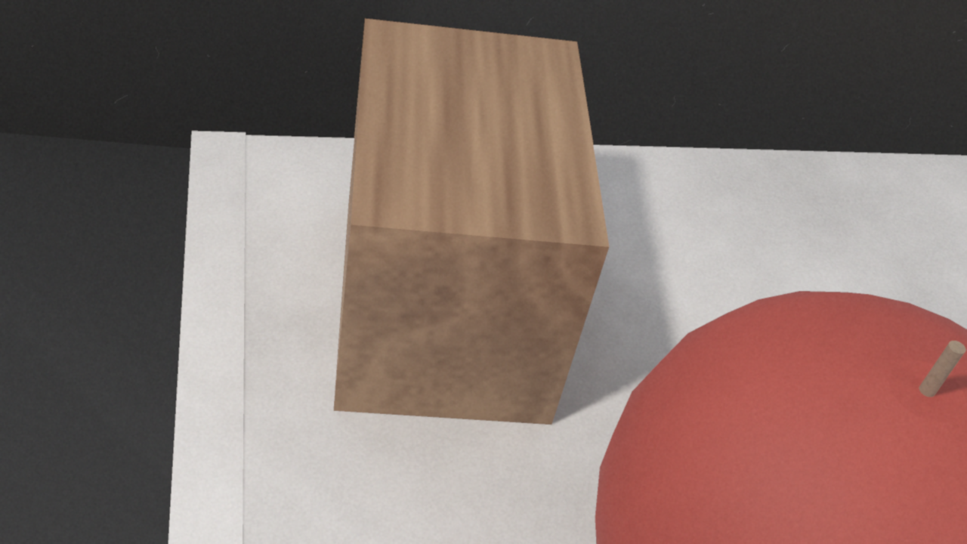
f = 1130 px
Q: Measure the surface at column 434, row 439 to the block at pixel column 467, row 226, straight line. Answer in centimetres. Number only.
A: 5.7
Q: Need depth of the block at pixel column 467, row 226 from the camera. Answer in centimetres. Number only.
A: 21.1
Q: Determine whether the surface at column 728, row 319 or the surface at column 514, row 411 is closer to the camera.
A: surface at column 728, row 319
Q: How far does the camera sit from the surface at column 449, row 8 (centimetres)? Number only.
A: 57.3
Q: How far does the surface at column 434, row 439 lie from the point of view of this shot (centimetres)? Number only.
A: 24.6
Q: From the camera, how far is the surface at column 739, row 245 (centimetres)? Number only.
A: 30.5
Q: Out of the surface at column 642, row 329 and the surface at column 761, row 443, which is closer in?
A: surface at column 761, row 443
